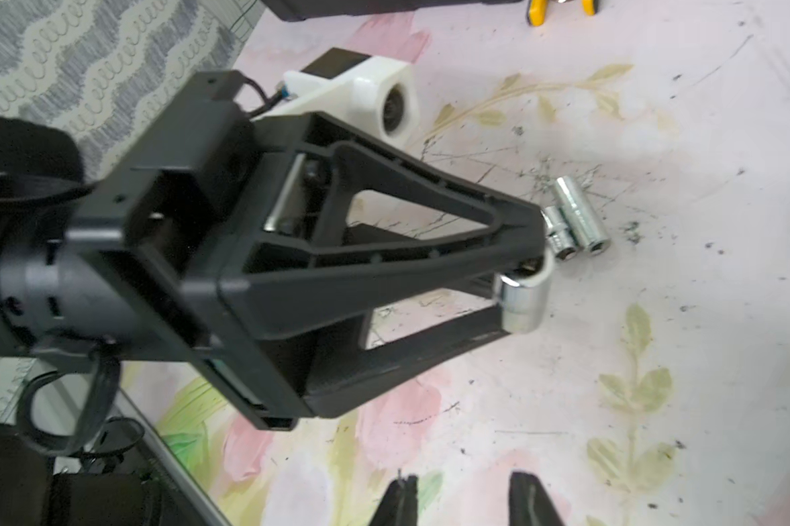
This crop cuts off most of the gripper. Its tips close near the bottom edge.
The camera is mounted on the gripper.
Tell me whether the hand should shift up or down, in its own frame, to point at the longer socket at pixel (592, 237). down
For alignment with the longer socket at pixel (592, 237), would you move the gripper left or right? right
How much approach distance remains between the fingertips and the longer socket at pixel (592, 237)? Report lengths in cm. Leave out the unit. 16.8
